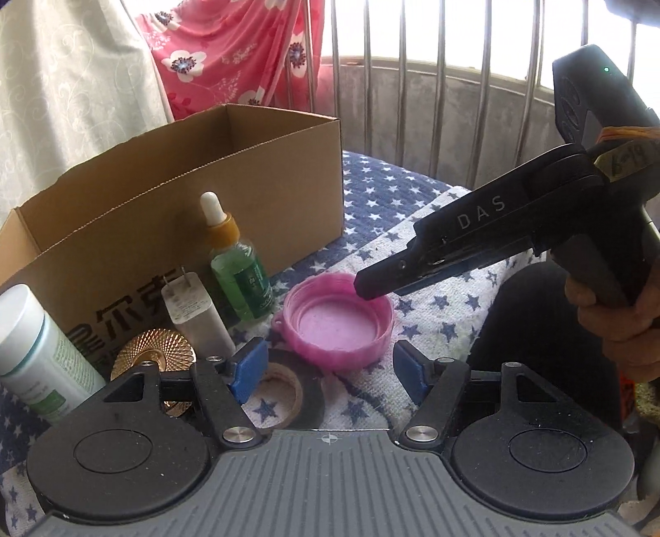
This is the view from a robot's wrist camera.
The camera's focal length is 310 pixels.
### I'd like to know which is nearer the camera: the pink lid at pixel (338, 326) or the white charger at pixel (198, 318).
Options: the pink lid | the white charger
the white charger

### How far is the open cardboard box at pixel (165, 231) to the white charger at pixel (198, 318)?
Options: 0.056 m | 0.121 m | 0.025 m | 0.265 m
0.056 m

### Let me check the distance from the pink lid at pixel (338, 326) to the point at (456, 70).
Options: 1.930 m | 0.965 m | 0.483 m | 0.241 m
0.965 m

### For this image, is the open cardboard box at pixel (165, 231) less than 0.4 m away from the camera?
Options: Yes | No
Yes

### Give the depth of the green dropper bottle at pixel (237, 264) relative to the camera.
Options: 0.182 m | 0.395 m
0.182 m

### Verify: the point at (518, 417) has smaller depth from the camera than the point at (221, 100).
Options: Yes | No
Yes

